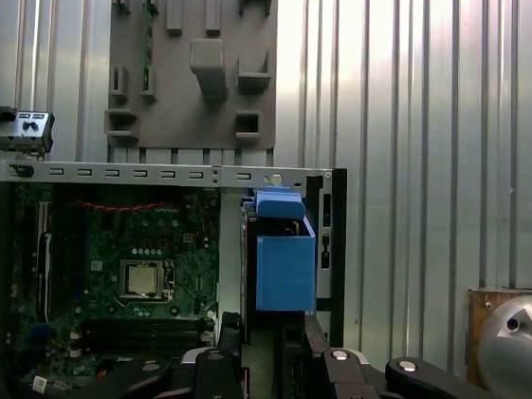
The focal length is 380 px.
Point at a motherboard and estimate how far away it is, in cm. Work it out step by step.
Pixel: (117, 261)
Opposite edges: (11, 287), (216, 291)
Size in pixels = √((216 - 11)² + (291 - 287)²) = 205 px
True size ≈ 24.1 cm
Distance from the camera = focal length × true size / size in pixels = 380 × 24.1 / 205 = 44.7 cm
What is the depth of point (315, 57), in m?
0.480
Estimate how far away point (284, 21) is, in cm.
47.9
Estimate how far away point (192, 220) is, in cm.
44.9
